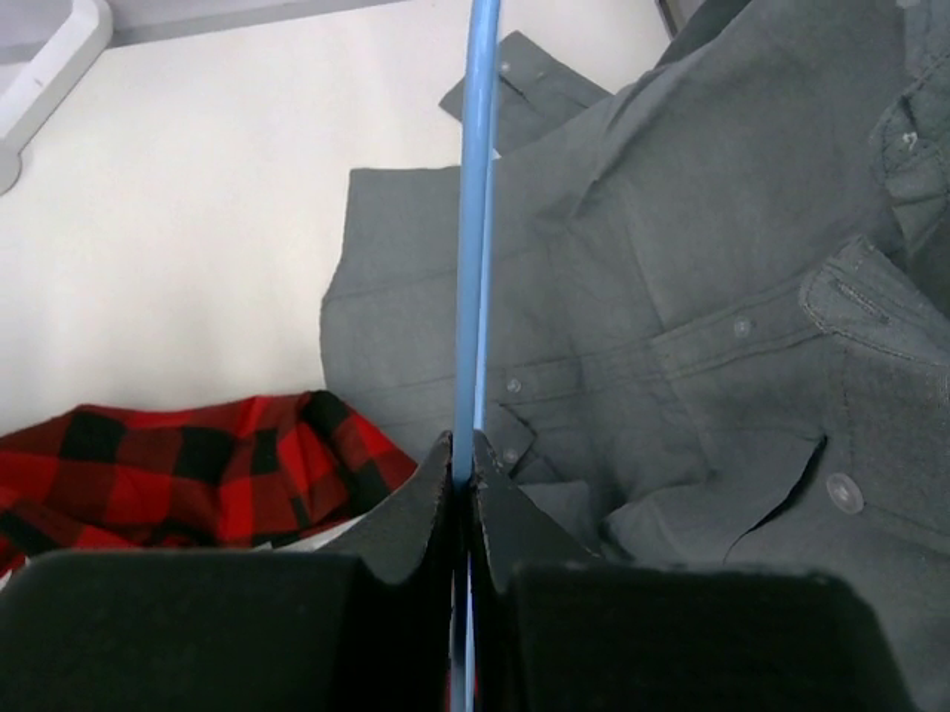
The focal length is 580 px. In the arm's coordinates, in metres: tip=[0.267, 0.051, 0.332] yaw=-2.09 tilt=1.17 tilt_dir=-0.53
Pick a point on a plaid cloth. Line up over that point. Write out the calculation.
Plaid cloth: pixel (259, 470)
Going straight down, the gripper lands at: (453, 507)
Offset right in the picture ≈ -0.135 m
Offset up in the picture ≈ 0.021 m
Picture right, in the arm's axes = (cos(yaw), sin(yaw)) = (cos(-2.09), sin(-2.09)) = (-0.496, -0.868)
Picture up, in the arm's axes = (-sin(yaw), cos(yaw)) = (0.868, -0.496)
Move = offset right × picture right + offset up × picture up = -0.135 × (-0.496, -0.868) + 0.021 × (0.868, -0.496) = (0.085, 0.107) m
Target = tip + move = (0.267, 0.051) + (0.085, 0.107) = (0.352, 0.158) m
Length of the move = √(0.085² + 0.107²) = 0.137 m
Lined up before moving (within 0.02 m)? 0.137 ≥ 0.02, so no
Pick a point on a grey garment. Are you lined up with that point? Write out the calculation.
Grey garment: pixel (717, 355)
Going straight down, the gripper lands at: (453, 507)
Offset right in the picture ≈ 0.143 m
Offset up in the picture ≈ 0.071 m
Picture right, in the arm's axes = (cos(yaw), sin(yaw)) = (cos(-2.09), sin(-2.09)) = (-0.496, -0.868)
Picture up, in the arm's axes = (-sin(yaw), cos(yaw)) = (0.868, -0.496)
Move = offset right × picture right + offset up × picture up = 0.143 × (-0.496, -0.868) + 0.071 × (0.868, -0.496) = (-0.009, -0.159) m
Target = tip + move = (0.267, 0.051) + (-0.009, -0.159) = (0.258, -0.108) m
Length of the move = √((-0.009)² + (-0.159)²) = 0.159 m
Lined up (within 0.02 m)? 0.159 ≥ 0.02, so no
